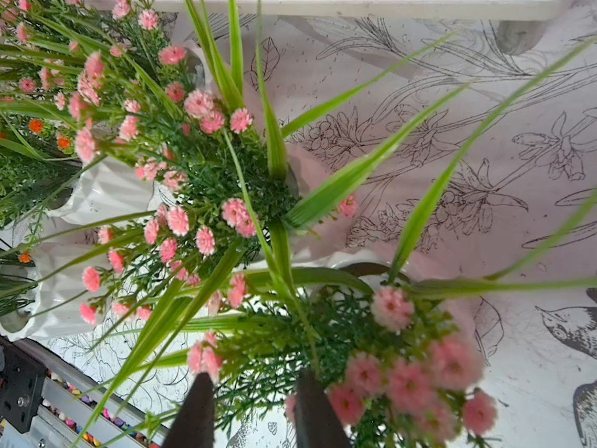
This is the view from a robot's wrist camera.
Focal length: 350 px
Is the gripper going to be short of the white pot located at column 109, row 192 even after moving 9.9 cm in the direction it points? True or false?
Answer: True.
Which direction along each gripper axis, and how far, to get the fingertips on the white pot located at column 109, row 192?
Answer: Shift 13.7 cm left, 6.3 cm down and 23.7 cm forward.
